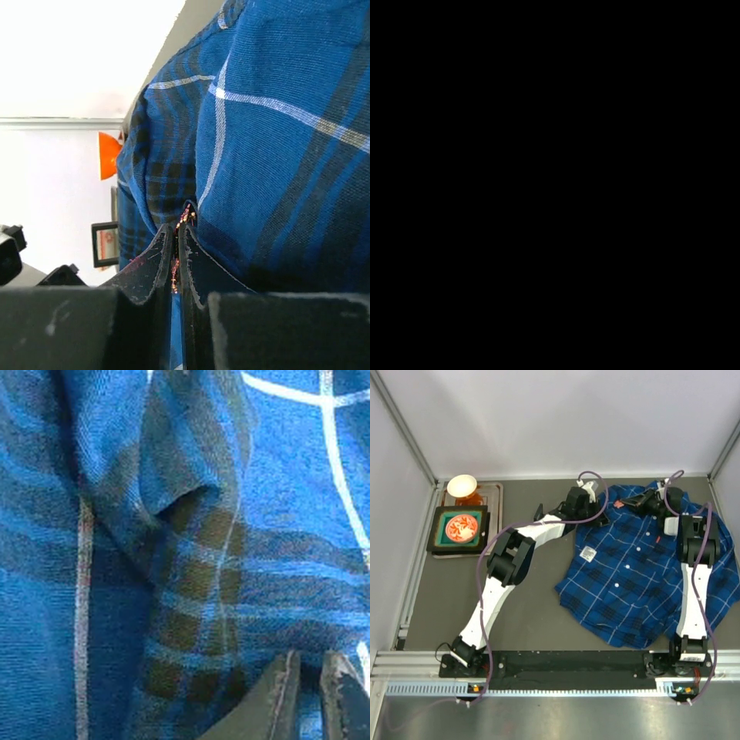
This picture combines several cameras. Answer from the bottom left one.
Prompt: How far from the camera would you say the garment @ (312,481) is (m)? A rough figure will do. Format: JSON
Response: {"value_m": 0.16}

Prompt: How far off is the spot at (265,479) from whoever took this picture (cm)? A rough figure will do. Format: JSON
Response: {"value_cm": 15}

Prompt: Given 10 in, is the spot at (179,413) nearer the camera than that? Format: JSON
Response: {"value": true}

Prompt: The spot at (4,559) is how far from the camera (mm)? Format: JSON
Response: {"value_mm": 109}

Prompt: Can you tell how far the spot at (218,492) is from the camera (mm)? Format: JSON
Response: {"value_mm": 134}

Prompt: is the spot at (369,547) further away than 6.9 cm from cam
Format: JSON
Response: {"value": true}

